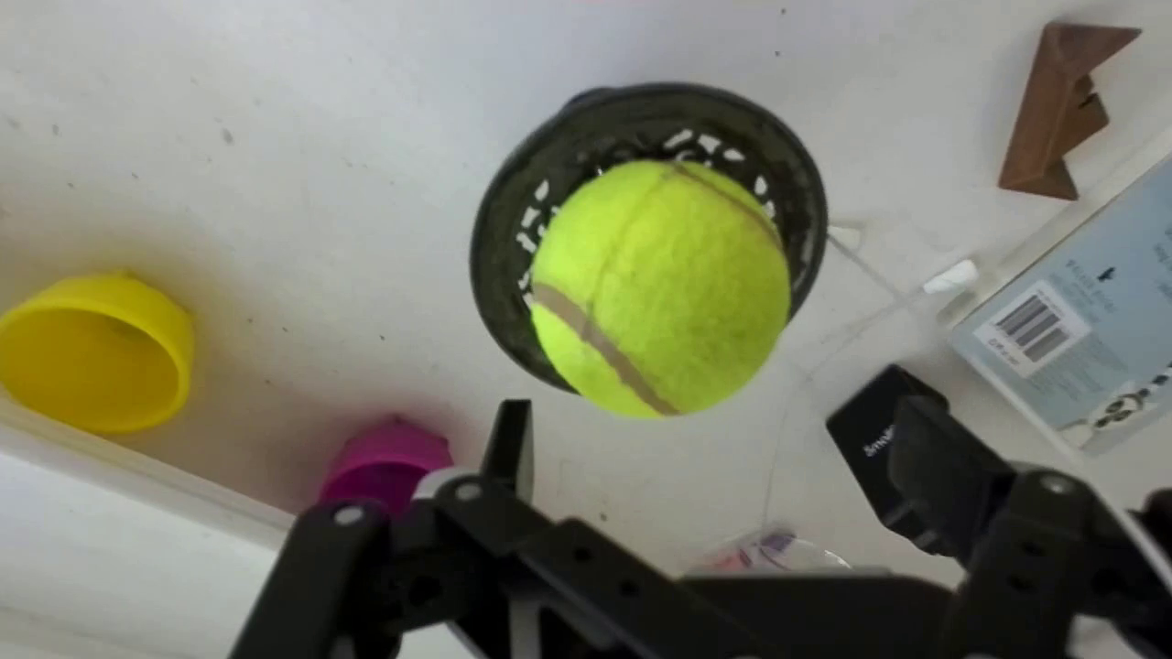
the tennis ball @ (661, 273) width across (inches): 2.3
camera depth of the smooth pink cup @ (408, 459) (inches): 11.1
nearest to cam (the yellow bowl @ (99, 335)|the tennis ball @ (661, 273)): tennis ball
